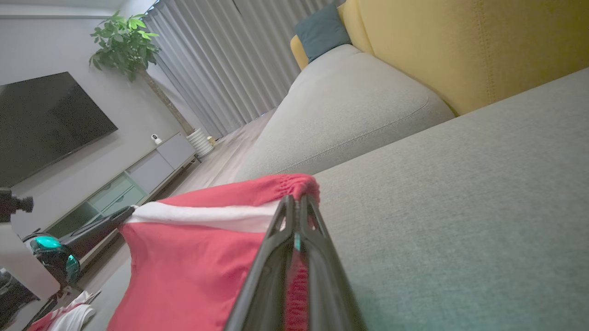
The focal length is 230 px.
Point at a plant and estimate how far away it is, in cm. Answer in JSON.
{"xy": [124, 41], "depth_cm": 264.3}
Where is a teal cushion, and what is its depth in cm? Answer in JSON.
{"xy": [322, 31], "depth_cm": 222.0}
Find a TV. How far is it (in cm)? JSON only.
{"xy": [46, 123], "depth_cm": 191.1}
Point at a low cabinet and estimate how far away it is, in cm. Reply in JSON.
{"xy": [138, 179], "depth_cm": 222.5}
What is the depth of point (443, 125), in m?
0.286
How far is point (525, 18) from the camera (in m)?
0.278
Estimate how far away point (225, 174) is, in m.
2.017
